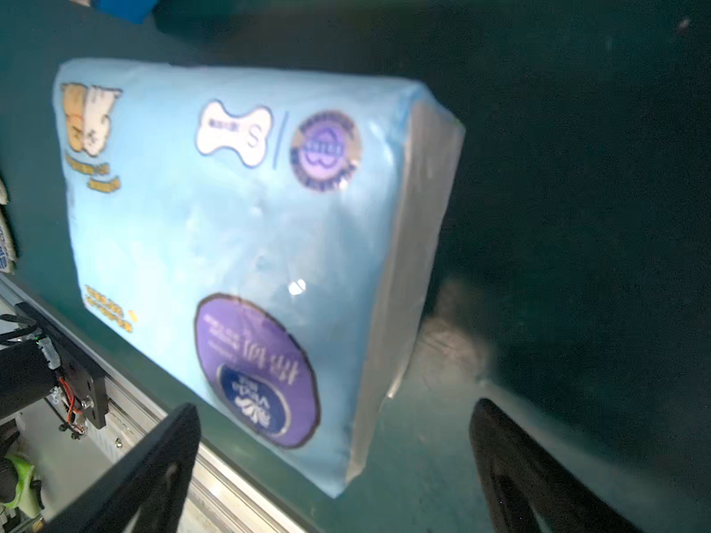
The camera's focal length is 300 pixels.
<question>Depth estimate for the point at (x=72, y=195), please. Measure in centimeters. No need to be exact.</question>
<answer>10cm from the camera.</answer>
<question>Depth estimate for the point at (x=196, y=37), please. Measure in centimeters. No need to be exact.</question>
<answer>13cm from the camera.</answer>
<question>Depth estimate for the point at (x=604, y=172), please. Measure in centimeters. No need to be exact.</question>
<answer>9cm from the camera.</answer>
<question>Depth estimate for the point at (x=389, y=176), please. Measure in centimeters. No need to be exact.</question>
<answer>5cm from the camera.</answer>
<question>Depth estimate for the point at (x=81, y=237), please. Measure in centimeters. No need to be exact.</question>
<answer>11cm from the camera.</answer>
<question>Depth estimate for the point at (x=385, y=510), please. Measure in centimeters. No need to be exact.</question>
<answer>15cm from the camera.</answer>
